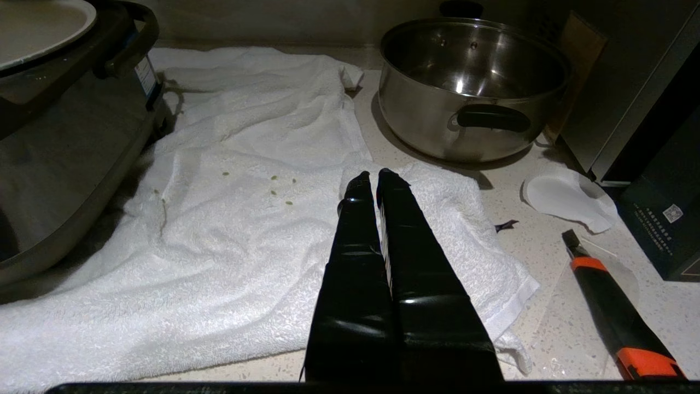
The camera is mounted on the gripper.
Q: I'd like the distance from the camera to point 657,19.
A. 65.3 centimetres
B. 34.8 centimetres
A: B.
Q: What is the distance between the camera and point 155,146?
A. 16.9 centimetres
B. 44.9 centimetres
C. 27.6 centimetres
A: B.
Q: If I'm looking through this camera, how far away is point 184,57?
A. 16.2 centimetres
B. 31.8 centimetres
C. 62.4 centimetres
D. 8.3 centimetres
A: C.
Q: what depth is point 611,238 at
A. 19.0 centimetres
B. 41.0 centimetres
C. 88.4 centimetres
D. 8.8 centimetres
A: B.
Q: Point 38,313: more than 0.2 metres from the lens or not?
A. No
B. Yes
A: B.
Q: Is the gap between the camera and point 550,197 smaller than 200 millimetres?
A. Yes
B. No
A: B.
